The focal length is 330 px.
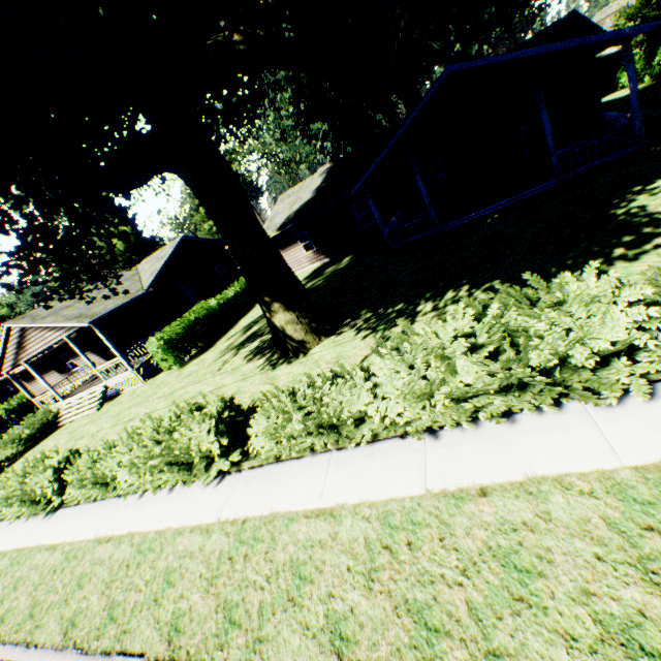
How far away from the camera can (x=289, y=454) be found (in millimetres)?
6754

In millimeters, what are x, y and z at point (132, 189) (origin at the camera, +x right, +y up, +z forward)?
(-6695, 4772, 11188)

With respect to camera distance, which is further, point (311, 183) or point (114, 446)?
point (311, 183)

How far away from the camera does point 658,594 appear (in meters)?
2.73

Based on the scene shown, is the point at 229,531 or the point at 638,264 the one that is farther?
the point at 638,264

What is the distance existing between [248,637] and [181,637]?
1184mm

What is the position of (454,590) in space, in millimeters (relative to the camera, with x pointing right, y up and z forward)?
(1294, -2700, 3436)

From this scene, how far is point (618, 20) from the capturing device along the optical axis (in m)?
45.5

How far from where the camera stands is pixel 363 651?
3.38m

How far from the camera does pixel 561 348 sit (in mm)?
4598

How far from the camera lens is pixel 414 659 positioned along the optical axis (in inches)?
123

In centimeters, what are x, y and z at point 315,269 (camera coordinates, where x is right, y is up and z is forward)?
(-111, 454, 2441)

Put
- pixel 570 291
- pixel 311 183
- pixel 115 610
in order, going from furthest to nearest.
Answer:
1. pixel 311 183
2. pixel 115 610
3. pixel 570 291

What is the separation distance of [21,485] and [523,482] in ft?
45.9

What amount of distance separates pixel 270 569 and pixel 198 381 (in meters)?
11.2

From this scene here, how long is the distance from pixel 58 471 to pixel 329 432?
969 centimetres

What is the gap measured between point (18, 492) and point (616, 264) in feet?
59.1

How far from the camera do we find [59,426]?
21188 millimetres

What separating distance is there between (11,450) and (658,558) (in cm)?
2740

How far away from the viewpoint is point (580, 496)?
11.8 feet

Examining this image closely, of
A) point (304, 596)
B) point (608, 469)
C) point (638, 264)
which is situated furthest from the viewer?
point (638, 264)

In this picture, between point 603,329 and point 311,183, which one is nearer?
point 603,329

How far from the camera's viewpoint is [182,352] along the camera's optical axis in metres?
18.6
